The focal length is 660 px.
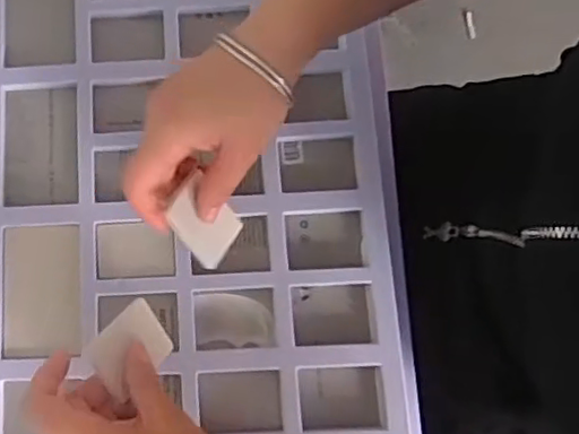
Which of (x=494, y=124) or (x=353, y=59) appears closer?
(x=353, y=59)

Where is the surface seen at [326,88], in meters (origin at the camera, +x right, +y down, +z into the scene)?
(0.024, -0.093, 0.492)

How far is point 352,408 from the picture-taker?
0.466 m

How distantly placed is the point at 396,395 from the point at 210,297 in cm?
13.5

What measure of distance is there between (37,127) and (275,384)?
9.73 inches

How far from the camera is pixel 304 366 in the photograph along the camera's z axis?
0.455 m

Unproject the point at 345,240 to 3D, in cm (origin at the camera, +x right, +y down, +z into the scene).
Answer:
(3.6, 1.5, 48.0)

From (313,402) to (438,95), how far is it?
320mm

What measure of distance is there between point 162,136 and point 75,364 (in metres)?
0.173

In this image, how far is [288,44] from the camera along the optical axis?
0.372 metres

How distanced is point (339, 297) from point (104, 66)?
0.764 ft

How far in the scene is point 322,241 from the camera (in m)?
0.481

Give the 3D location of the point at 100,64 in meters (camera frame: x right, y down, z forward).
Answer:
(-0.137, -0.111, 0.462)

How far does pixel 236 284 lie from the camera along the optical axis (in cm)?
45.7

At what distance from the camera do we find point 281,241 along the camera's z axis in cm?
46.6

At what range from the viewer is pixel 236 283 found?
458 mm

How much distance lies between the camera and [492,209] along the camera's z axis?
56.5cm

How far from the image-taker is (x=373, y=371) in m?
0.462

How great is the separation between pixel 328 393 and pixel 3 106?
11.98 inches
